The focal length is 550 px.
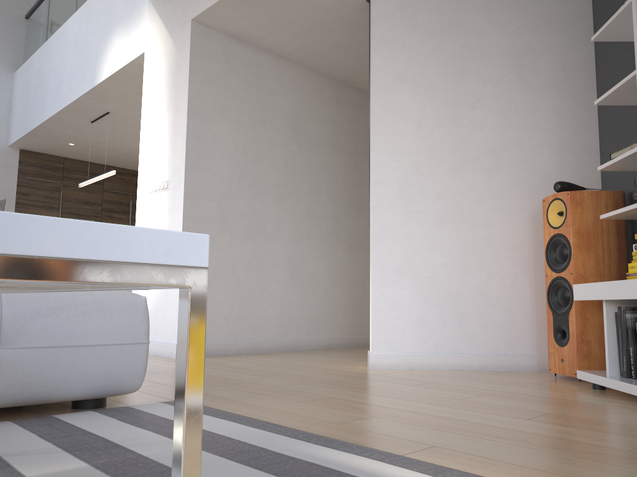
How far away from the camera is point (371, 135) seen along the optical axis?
353 centimetres

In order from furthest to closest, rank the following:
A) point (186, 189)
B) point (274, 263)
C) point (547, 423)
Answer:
point (274, 263) > point (186, 189) > point (547, 423)

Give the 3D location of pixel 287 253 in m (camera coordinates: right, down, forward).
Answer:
(-0.26, 0.13, 4.61)

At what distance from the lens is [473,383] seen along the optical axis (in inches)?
109

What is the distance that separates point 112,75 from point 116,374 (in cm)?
399

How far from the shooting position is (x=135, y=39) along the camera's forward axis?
4.83m

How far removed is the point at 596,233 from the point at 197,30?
3102mm

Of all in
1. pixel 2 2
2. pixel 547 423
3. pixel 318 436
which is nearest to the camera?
pixel 318 436

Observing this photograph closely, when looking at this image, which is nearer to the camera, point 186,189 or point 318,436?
point 318,436

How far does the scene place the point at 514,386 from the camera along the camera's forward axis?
267 centimetres

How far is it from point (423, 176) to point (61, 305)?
232 centimetres

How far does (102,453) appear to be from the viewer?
134 centimetres

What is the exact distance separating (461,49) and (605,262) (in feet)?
5.30

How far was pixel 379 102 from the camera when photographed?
3548 mm

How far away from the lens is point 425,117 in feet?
11.6

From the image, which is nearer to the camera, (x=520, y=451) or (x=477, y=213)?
(x=520, y=451)

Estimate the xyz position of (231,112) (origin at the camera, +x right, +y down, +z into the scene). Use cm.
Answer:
(-69, -99, 432)

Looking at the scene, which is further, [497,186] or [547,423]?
[497,186]

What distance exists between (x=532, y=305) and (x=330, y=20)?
98.3 inches

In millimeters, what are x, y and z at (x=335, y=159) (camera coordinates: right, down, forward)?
(158, -735, 5109)

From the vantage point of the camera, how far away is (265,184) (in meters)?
4.51

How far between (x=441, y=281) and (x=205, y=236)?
3.00 m

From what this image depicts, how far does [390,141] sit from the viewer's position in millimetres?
3514
